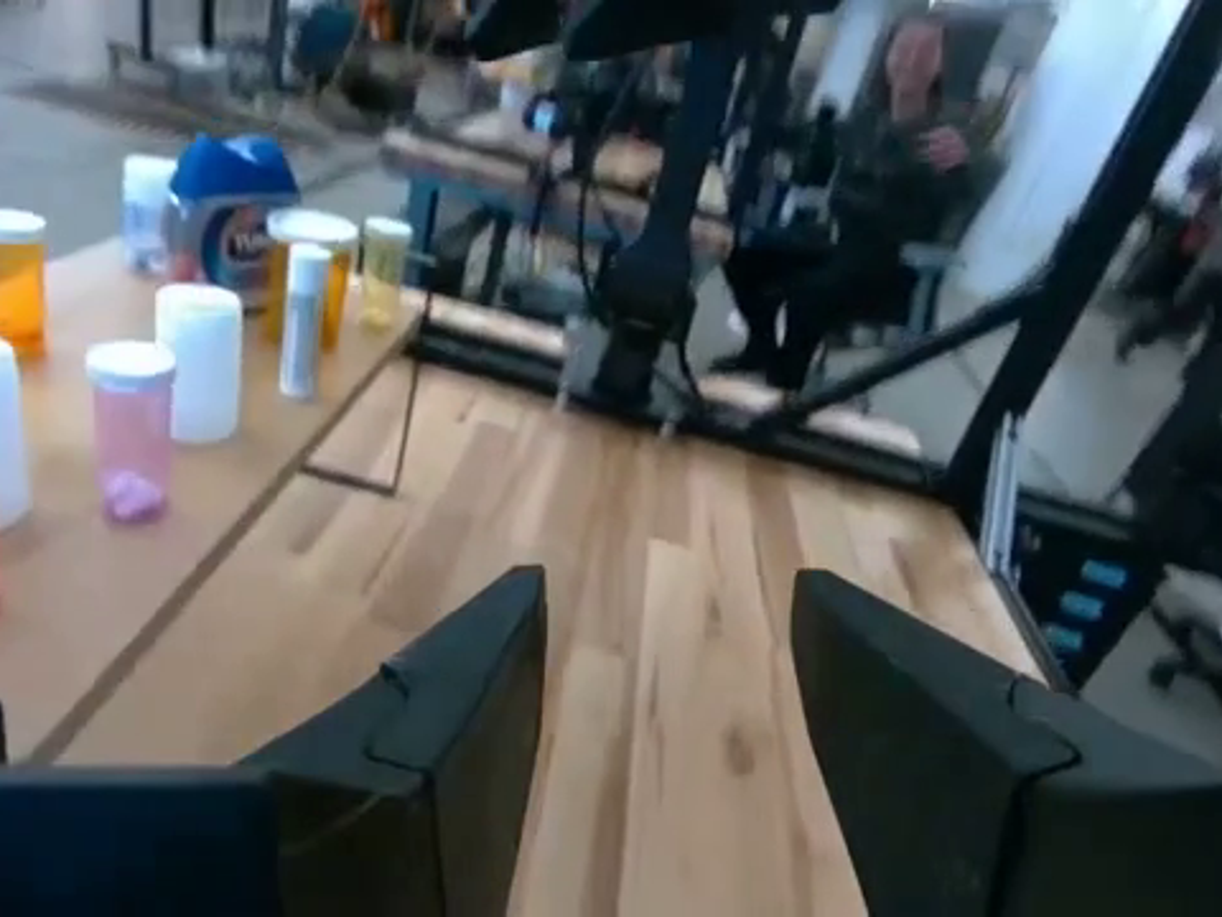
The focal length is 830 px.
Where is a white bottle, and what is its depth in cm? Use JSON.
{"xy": [199, 309], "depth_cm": 32.5}
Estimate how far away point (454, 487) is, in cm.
63.7
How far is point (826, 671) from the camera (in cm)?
9.2
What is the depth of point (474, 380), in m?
0.808
